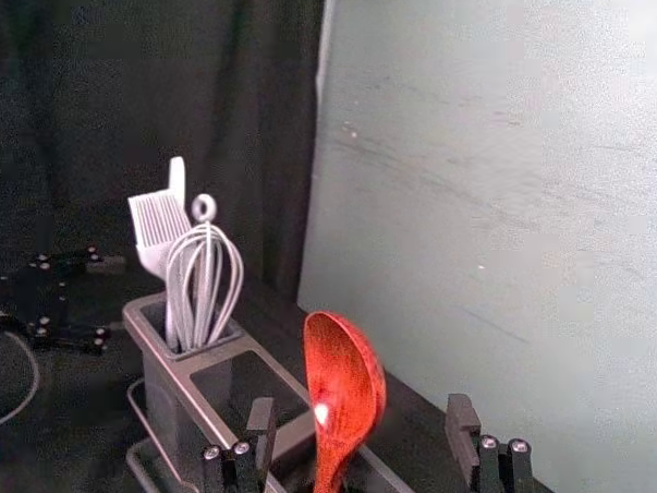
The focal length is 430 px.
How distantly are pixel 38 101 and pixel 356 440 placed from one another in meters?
0.710

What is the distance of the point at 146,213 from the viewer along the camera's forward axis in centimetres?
26.5

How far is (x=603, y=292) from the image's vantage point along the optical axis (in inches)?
23.91

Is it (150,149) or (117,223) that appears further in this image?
(150,149)

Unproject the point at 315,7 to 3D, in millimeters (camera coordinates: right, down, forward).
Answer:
(-24, -436, 782)

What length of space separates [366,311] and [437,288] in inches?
7.69

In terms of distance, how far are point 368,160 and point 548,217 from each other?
0.344 metres

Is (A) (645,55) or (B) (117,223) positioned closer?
(A) (645,55)

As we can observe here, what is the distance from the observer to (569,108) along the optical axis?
58.1 cm

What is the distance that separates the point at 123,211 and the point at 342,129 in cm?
44.0

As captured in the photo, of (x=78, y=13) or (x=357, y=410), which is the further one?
(x=78, y=13)

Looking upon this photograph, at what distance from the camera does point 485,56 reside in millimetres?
638

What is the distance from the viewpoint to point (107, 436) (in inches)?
15.12

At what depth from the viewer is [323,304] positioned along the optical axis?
1031 mm

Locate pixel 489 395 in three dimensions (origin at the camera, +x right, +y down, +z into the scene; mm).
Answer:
(298, 275, 783)

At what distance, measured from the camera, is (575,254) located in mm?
620

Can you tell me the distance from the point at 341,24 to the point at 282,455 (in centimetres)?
78.5

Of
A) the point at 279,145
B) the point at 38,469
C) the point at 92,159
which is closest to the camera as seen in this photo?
the point at 38,469

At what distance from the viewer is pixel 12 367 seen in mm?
430

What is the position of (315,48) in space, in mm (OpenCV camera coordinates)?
(-25, -378, 821)

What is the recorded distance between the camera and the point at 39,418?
1.281 feet

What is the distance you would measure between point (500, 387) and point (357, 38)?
0.684m

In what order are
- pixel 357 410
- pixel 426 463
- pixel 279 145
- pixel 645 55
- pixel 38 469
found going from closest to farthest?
pixel 357 410 → pixel 38 469 → pixel 426 463 → pixel 645 55 → pixel 279 145
